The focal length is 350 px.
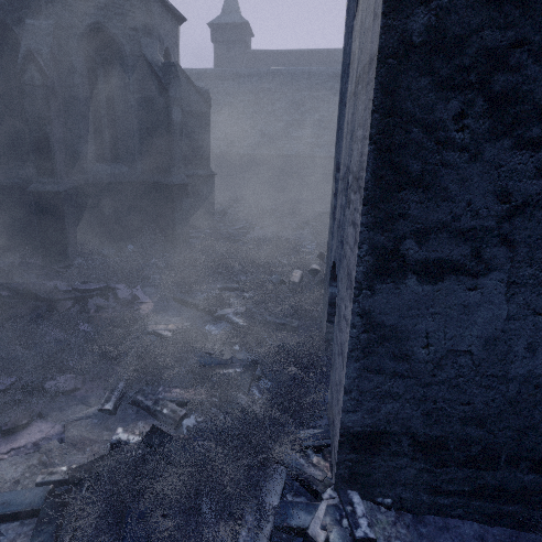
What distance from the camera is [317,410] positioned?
464cm

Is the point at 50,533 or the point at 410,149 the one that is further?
the point at 50,533

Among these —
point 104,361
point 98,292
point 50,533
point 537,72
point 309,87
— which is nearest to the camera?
point 537,72

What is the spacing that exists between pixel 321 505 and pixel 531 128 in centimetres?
370

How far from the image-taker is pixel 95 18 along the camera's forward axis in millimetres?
8438

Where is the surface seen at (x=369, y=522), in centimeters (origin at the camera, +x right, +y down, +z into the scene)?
(89, 228, 347)

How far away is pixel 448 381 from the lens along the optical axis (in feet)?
10.6

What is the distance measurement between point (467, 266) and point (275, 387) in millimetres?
3112

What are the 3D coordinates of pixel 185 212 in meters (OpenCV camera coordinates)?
(-2.65, -1.85, 10.63)

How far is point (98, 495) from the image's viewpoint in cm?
335

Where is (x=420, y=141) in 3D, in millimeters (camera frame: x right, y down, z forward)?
(1116, -983, 2631)

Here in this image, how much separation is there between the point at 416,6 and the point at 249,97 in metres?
24.9

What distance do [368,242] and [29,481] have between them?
420 cm

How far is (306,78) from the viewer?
25288 mm

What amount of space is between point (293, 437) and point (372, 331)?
68.9 inches

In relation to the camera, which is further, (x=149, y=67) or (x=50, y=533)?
(x=149, y=67)

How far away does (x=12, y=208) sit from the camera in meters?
9.13

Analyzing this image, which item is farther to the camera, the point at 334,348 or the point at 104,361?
the point at 104,361

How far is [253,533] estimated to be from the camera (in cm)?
328

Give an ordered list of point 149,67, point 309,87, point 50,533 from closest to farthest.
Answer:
point 50,533 → point 149,67 → point 309,87

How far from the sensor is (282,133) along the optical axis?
22.6 meters

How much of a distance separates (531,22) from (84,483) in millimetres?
5449

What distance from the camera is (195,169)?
43.3ft
